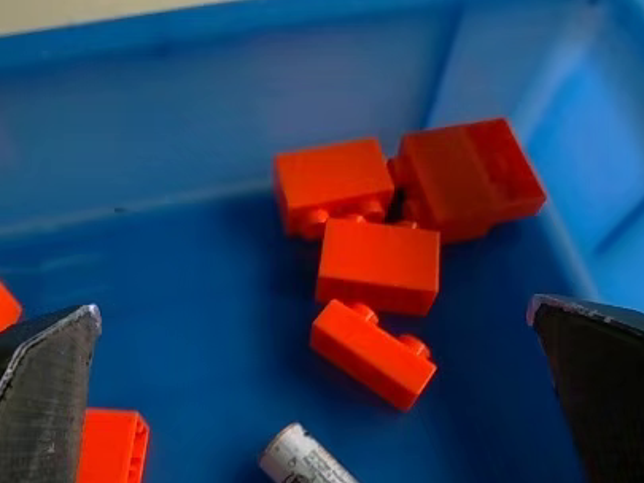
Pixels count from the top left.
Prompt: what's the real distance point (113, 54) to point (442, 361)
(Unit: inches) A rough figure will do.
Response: 5 in

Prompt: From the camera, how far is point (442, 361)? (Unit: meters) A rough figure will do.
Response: 0.17 m

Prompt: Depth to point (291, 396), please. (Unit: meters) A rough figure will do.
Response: 0.17 m

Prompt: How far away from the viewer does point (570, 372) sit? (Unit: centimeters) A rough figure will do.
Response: 9 cm

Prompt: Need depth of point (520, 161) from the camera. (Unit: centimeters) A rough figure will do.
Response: 19 cm

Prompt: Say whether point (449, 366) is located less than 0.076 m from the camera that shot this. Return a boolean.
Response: False

